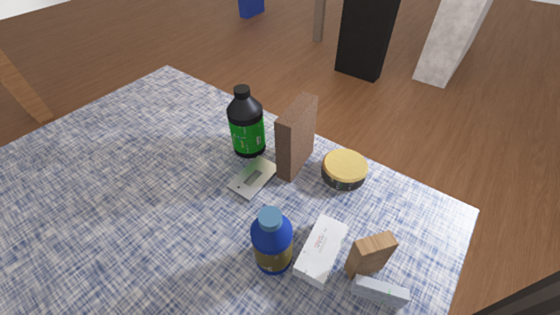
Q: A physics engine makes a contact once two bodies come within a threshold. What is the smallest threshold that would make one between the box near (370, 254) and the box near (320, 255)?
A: about 0.014 m
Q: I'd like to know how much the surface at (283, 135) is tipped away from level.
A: about 90 degrees
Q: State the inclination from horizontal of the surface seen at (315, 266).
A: about 0 degrees
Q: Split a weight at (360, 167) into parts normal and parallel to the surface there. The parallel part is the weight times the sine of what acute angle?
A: about 1 degree
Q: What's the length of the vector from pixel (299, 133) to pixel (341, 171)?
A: about 0.107 m
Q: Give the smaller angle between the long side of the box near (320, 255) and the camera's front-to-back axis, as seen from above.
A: about 30 degrees
